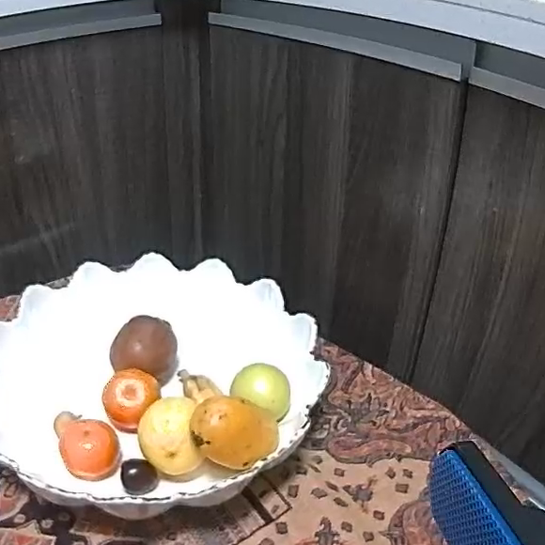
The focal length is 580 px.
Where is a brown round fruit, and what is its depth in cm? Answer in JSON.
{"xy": [145, 343], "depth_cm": 48.1}
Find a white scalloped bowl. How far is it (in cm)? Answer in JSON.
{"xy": [45, 365], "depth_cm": 49.9}
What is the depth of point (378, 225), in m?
0.522
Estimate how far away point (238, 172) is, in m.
0.691
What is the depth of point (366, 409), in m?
0.476
